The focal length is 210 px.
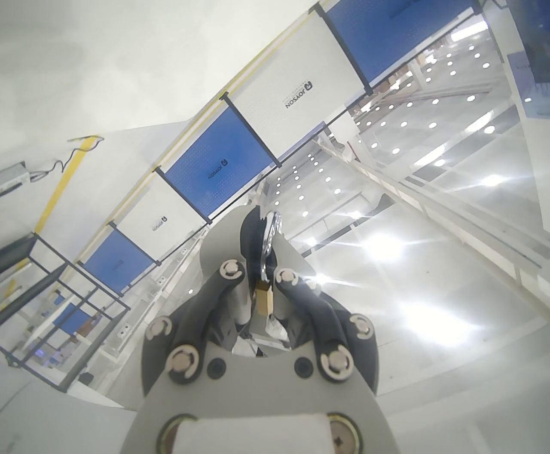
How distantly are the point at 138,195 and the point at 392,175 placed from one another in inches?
276.05

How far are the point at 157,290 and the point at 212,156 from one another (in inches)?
248.31

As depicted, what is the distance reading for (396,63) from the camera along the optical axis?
7.539ft

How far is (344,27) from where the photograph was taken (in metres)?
2.186

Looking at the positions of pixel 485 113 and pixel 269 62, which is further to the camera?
pixel 485 113

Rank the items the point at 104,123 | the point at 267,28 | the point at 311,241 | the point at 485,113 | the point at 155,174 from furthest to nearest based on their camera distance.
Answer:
the point at 311,241
the point at 485,113
the point at 155,174
the point at 267,28
the point at 104,123

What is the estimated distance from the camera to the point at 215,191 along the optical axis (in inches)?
128.59

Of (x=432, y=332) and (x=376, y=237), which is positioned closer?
(x=432, y=332)

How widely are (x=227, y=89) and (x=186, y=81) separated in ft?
9.112

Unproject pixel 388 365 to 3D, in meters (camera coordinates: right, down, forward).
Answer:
(2.608, 2.990, 4.256)

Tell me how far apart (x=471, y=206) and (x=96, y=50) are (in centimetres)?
644.2

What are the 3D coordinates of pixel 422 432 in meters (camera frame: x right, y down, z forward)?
(2.759, 3.656, 3.241)

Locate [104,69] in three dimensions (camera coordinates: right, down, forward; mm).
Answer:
(-149, -144, 175)

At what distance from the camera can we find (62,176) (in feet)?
4.627

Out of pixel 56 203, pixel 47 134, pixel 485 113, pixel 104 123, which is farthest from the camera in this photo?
pixel 485 113

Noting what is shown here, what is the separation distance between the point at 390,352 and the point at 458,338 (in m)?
1.344

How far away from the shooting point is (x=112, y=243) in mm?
3913

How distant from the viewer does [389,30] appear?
214.4 centimetres

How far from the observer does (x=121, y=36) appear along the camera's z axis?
0.156m

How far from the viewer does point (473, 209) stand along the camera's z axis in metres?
4.353

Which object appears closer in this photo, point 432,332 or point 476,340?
point 476,340

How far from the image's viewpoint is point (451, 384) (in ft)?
11.259

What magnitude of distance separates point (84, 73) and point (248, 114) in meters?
2.894
